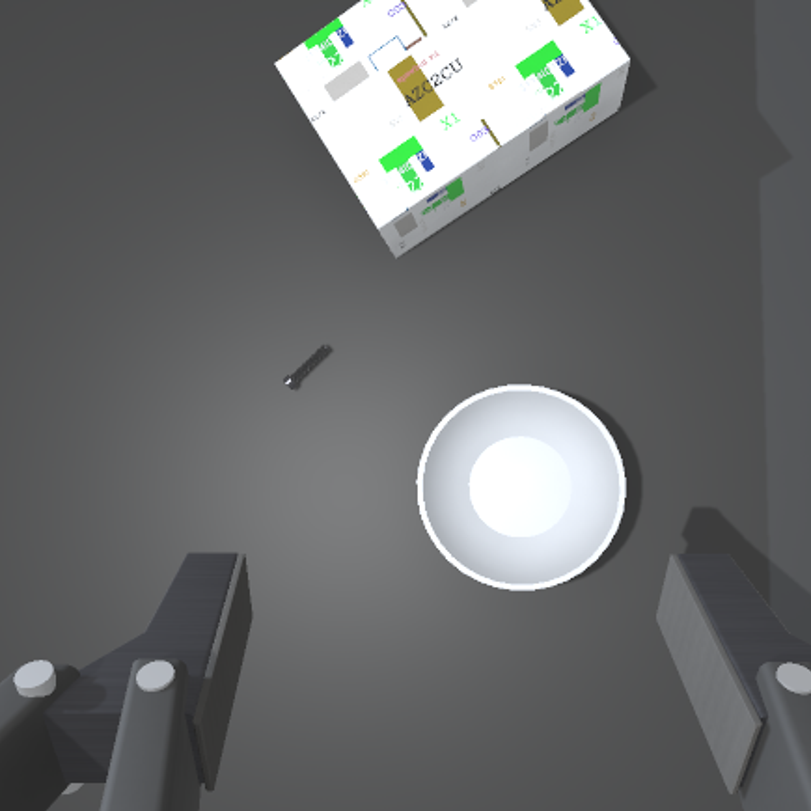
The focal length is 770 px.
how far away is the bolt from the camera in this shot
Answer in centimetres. 47.0cm
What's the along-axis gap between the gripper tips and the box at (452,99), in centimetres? 35.2cm
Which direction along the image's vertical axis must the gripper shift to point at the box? Up
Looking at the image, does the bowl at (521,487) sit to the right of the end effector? Yes
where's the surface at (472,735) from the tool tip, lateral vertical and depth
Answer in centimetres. 3.8cm right / 28.9cm down / 20.4cm forward
